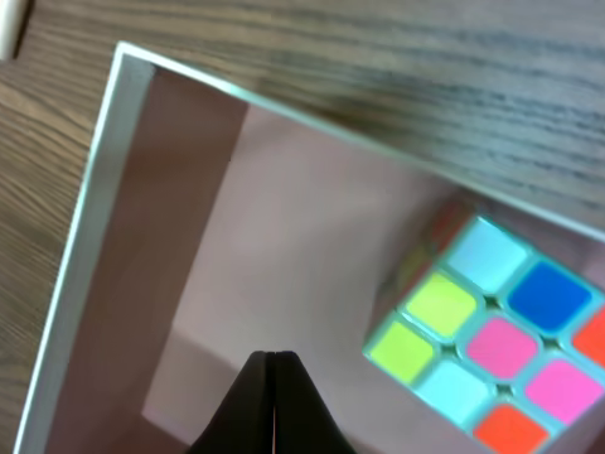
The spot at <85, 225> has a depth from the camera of 113 mm.
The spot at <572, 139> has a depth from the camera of 160 mm.
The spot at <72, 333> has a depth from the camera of 131 mm.
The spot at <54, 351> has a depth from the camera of 126 mm.
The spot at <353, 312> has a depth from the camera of 191 mm.
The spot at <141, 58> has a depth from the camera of 103 mm.
